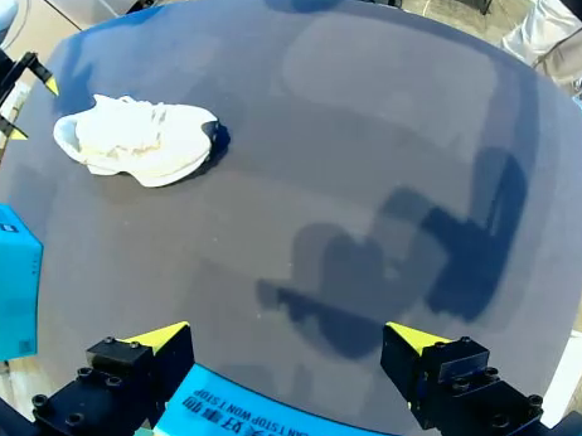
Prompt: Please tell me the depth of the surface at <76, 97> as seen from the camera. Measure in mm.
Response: 452 mm

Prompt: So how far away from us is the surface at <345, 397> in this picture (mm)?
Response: 267 mm

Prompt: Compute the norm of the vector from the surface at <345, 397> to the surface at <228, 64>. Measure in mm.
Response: 503 mm

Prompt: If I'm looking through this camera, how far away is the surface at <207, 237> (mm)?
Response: 327 mm

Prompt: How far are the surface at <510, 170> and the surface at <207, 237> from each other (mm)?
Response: 424 mm

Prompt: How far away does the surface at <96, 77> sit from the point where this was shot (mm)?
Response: 446 mm

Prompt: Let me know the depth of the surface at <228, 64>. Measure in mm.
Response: 368 mm

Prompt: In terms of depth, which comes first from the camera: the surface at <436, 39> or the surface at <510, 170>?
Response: the surface at <510, 170>

